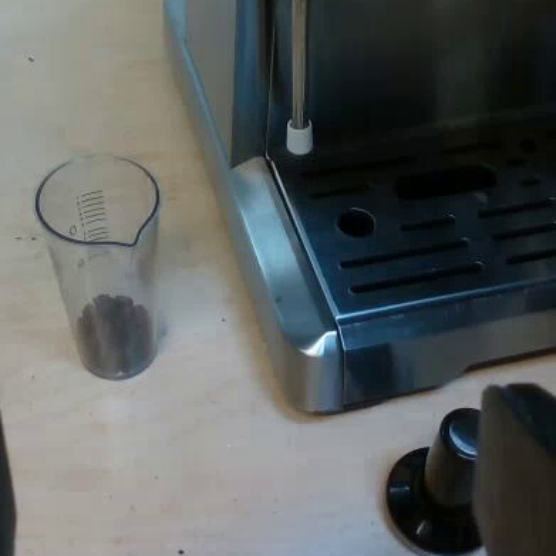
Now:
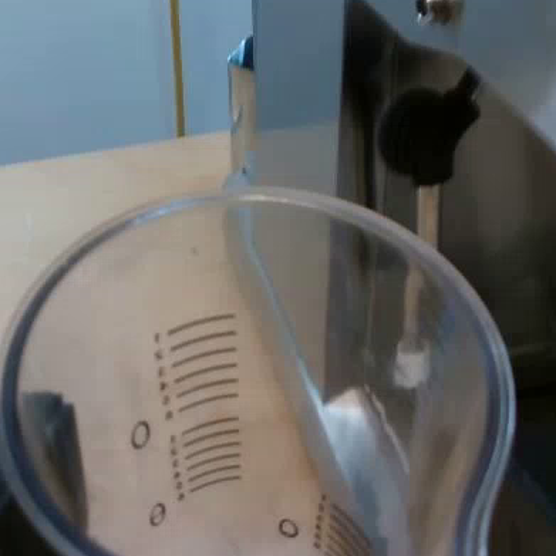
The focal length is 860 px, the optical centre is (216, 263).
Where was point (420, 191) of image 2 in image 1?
[293, 0]
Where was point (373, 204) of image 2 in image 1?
[269, 12]
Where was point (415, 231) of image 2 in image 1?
[291, 30]
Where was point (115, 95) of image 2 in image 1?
out of view
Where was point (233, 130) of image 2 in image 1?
out of view
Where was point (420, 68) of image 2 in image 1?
out of view
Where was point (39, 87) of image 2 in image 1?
out of view
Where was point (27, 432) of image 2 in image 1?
on the gripper
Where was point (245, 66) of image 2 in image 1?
out of view
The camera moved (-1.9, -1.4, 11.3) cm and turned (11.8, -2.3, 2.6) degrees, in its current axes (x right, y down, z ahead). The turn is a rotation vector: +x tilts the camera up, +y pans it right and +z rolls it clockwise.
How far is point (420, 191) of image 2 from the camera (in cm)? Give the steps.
Match in image 1: (293, 0)
Lens distortion: small
Corrected for the turn = (293, 0) rotated by (-11.8, 2.3, -2.6) degrees = (317, 180)
Disparity in x = 317 - 420 = -103 px
Pixels from centre = 317 - 216 = 101 px
Depth = (focal length × move right - pixels from centre × move ahead) / disparity = (860 × (-1.9) - 101 × 11.3) / (-103) = (-1634 - 1141.3) / (-103) = -2775.3 / (-103) = 26.9 cm
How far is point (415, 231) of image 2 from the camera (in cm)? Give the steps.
Match in image 1: (291, 30)
Lens distortion: small
Corrected for the turn = (291, 30) rotated by (-11.8, 2.3, -2.6) degrees = (317, 208)
Disparity in x = 317 - 415 = -98 px
Pixels from centre = 317 - 216 = 101 px
Depth = (focal length × move right - pixels from centre × move ahead) / disparity = (860 × (-1.9) - 101 × 11.3) / (-98) = (-1634 - 1141.3) / (-98) = -2775.3 / (-98) = 28.3 cm
